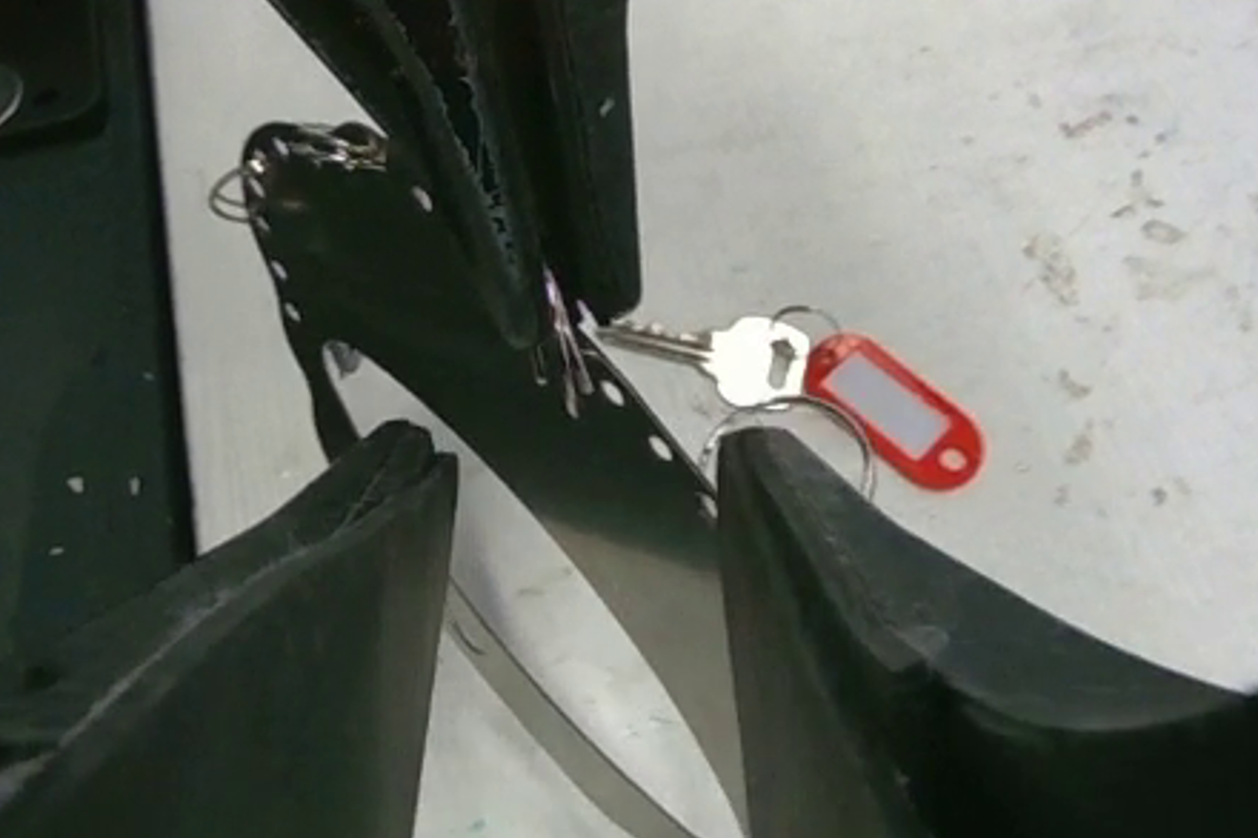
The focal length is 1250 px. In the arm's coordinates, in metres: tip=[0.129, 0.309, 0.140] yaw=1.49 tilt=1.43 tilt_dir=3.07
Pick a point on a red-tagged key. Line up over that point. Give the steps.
Red-tagged key: pixel (922, 430)
Going straight down, the gripper lands at: (620, 725)
Gap right in the picture ≈ 0.075 m
Gap up in the picture ≈ 0.069 m
Picture right, in the arm's axes = (cos(yaw), sin(yaw)) = (cos(1.49), sin(1.49)) = (0.081, 0.997)
Picture up, in the arm's axes = (-sin(yaw), cos(yaw)) = (-0.997, 0.081)
Move = gap right × picture right + gap up × picture up = 0.075 × (0.081, 0.997) + 0.069 × (-0.997, 0.081) = (-0.063, 0.080) m
New position = tip + move = (0.129, 0.309) + (-0.063, 0.080) = (0.066, 0.389) m
Length of the move = √((-0.063)² + 0.080²) = 0.102 m
Lined up before moving (within 0.02 m)? 0.102 ≥ 0.02, so no
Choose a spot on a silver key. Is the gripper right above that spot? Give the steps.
Silver key: pixel (753, 356)
Going straight down, the gripper lands at: (620, 725)
Gap right in the picture ≈ 0.035 m
Gap up in the picture ≈ 0.090 m
Picture right, in the arm's axes = (cos(yaw), sin(yaw)) = (cos(1.49), sin(1.49)) = (0.081, 0.997)
Picture up, in the arm's axes = (-sin(yaw), cos(yaw)) = (-0.997, 0.081)
Move = gap right × picture right + gap up × picture up = 0.035 × (0.081, 0.997) + 0.090 × (-0.997, 0.081) = (-0.087, 0.042) m
New position = tip + move = (0.129, 0.309) + (-0.087, 0.042) = (0.042, 0.351) m
Length of the move = √((-0.087)² + 0.042²) = 0.097 m
Lined up (within 0.02 m)? 0.097 ≥ 0.02, so no
